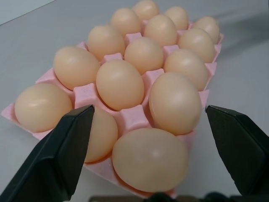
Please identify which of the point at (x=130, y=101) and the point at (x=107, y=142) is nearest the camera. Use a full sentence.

Of the two, the point at (x=130, y=101) and the point at (x=107, y=142), the one nearest the camera is the point at (x=107, y=142).

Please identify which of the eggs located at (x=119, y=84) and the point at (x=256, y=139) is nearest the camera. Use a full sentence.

Of the two, the eggs located at (x=119, y=84) and the point at (x=256, y=139), the one nearest the camera is the point at (x=256, y=139).

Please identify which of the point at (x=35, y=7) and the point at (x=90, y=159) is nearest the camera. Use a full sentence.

Of the two, the point at (x=35, y=7) and the point at (x=90, y=159), the one nearest the camera is the point at (x=90, y=159).

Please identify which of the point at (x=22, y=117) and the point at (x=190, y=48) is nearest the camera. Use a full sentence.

Of the two, the point at (x=22, y=117) and the point at (x=190, y=48), the one nearest the camera is the point at (x=22, y=117).

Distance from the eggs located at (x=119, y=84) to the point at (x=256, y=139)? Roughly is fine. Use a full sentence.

The estimated distance from the eggs located at (x=119, y=84) to the point at (x=256, y=139) is 9 cm.

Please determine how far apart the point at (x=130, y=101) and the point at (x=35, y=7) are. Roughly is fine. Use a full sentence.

The distance separating the point at (x=130, y=101) and the point at (x=35, y=7) is roughly 26 cm.

